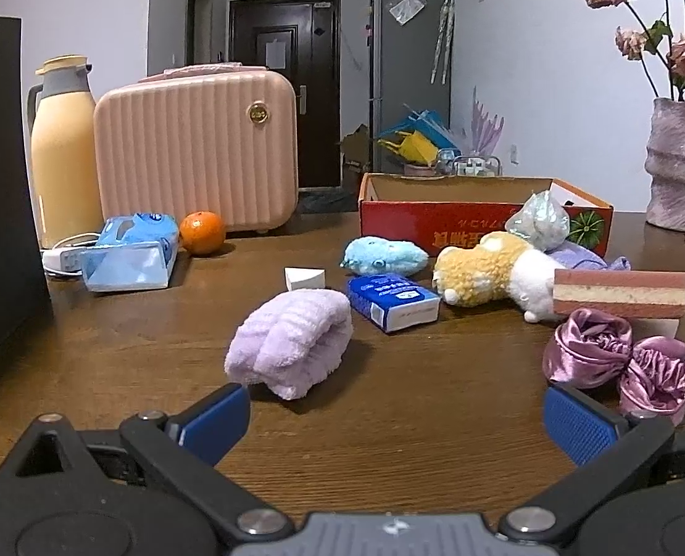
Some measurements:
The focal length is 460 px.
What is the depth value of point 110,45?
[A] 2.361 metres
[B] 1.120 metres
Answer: A
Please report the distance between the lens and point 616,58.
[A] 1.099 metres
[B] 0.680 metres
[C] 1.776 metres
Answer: A
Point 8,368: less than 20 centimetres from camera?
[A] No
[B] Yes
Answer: A
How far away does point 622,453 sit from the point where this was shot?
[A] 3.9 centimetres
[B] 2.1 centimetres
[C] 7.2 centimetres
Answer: C
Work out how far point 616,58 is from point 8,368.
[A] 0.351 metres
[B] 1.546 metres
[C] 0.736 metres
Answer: B
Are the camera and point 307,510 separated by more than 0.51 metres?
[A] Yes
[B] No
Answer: B
